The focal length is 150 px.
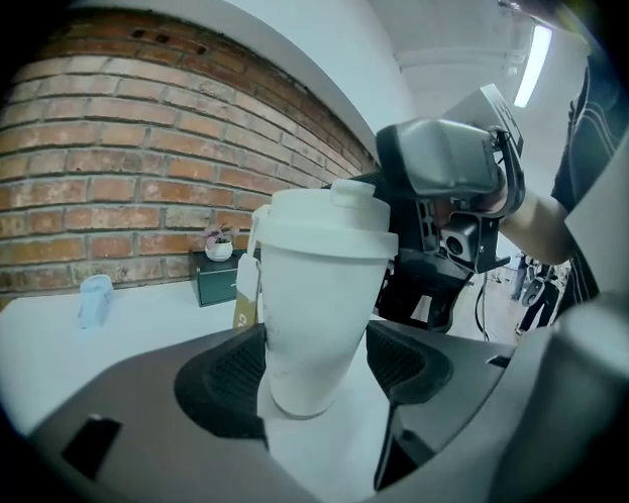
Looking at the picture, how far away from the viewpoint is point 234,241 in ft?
1.34

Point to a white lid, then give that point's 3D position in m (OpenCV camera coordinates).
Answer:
(328, 220), at (0.005, -0.012, 0.058)

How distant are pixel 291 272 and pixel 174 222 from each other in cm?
38.7

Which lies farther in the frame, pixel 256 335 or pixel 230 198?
pixel 230 198

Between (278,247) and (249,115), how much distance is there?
50.4 cm

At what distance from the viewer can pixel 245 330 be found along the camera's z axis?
0.234ft

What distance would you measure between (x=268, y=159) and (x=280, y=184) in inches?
3.57

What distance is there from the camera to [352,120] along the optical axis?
1.823 feet

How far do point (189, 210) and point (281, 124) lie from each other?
393 millimetres

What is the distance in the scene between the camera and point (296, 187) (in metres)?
0.53

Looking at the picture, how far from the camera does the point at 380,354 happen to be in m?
0.07

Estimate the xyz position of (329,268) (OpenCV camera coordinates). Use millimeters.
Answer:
(6, 6, 58)

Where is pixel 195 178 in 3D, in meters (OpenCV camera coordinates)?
(-0.284, -0.175, 0.287)

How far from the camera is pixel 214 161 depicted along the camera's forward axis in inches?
12.16

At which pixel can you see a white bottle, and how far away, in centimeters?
(318, 306), 6.4 centimeters

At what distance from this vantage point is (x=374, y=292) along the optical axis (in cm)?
7.1

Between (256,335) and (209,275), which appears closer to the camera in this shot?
(256,335)

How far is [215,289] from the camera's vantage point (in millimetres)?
259

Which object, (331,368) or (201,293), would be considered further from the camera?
(201,293)
